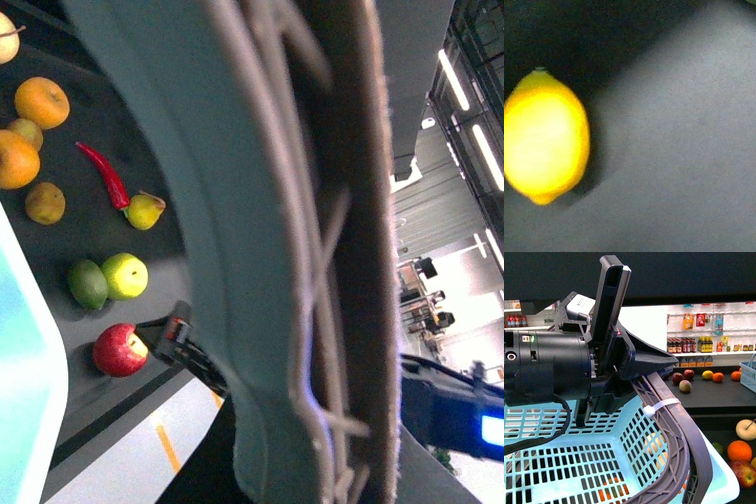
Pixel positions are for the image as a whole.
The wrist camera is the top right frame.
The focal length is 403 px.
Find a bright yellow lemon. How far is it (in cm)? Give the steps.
Position in the image: (544, 135)
Opposite edges: (510, 184), (575, 96)
Span in the image = √((575 - 510)² + (184 - 96)²) = 109 px
Real span ≈ 7.9 cm
Depth = focal length × real span / span in the image = 403 × 7.9 / 109 = 29.2 cm
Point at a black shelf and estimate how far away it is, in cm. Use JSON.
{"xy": [735, 165], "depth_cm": 31.0}
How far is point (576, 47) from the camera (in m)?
0.33
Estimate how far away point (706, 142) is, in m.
0.31
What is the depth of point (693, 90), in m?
0.31
